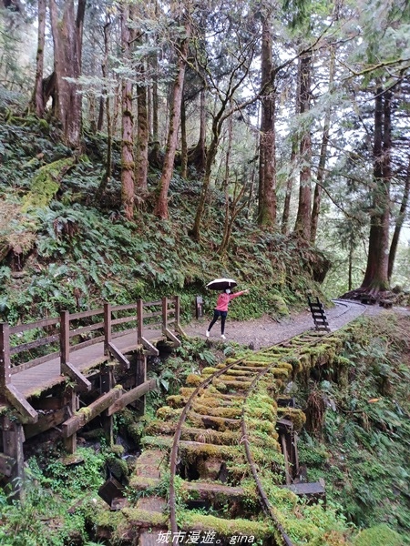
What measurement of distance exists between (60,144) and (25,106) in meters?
5.75

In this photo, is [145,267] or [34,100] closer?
[145,267]

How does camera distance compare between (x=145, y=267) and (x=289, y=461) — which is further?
(x=145, y=267)

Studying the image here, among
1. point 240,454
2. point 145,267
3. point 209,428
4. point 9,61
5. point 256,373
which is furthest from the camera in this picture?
point 9,61

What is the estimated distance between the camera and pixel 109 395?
6551 millimetres

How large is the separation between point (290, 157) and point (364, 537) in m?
20.0

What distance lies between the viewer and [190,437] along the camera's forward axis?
5.06 m

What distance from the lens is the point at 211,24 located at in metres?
16.0

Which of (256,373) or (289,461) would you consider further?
(256,373)

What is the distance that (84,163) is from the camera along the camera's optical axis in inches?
639

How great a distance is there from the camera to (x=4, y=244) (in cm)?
857

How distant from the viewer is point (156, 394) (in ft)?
27.9

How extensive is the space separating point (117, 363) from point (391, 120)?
71.4 ft

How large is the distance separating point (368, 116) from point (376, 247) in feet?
27.4

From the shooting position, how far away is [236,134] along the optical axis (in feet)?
84.7

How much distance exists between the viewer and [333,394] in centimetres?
981

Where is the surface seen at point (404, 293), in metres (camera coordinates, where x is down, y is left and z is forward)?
(1.32, -12.85, 21.94)

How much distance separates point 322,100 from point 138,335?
8.10 meters

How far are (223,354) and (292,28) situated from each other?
9.35 metres

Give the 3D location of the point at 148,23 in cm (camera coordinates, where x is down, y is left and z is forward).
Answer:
(-800, 179, 1088)

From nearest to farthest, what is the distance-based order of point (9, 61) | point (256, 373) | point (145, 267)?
point (256, 373) → point (145, 267) → point (9, 61)

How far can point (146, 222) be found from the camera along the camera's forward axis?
14.1m

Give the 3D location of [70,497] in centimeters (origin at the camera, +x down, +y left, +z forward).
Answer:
(353, 211, 534)
